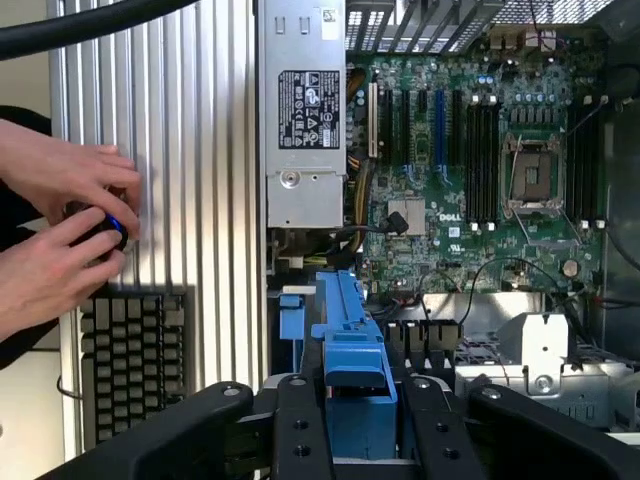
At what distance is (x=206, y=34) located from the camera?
478 mm

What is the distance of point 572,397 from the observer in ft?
1.351

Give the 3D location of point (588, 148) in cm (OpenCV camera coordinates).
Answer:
(32.9, -11.7, 47.6)

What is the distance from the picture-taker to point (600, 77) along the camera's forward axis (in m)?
0.474

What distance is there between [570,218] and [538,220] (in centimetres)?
3.8

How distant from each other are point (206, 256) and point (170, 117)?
0.178 m

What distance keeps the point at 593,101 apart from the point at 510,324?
0.954 feet

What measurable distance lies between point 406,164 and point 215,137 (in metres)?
0.236

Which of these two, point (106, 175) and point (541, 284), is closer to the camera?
point (106, 175)

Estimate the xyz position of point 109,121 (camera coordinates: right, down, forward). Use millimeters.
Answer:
(-260, -152, 482)

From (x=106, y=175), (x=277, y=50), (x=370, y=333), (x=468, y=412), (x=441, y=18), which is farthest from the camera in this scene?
(x=106, y=175)

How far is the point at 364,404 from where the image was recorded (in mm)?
110

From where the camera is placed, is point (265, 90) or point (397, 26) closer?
point (265, 90)

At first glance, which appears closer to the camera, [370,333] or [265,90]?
[370,333]

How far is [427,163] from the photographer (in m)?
0.475

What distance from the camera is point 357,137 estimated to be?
0.470m

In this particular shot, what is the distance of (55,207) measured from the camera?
0.447 meters

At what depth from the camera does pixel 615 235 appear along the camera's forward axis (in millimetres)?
465

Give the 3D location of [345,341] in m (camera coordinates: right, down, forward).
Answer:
(0.008, 0.031, 0.127)

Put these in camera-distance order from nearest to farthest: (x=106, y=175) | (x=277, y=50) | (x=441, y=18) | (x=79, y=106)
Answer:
(x=277, y=50)
(x=441, y=18)
(x=106, y=175)
(x=79, y=106)

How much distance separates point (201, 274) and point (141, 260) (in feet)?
0.254

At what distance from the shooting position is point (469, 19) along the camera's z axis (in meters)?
0.385

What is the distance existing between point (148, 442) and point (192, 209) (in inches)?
17.22
